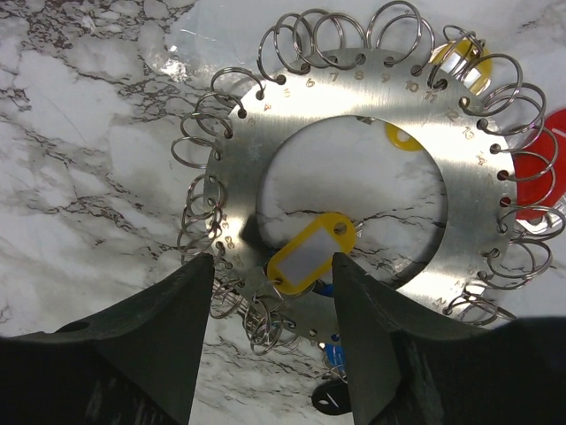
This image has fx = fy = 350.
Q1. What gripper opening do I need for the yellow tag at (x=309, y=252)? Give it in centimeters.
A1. 2.4 cm.

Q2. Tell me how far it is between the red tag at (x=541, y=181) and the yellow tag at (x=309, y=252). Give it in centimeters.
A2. 10.3 cm.

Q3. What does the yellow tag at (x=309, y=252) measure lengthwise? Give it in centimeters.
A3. 5.0 cm.

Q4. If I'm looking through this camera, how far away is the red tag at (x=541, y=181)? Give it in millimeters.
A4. 141 mm.

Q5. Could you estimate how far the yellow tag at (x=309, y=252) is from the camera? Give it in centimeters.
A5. 16.9 cm.

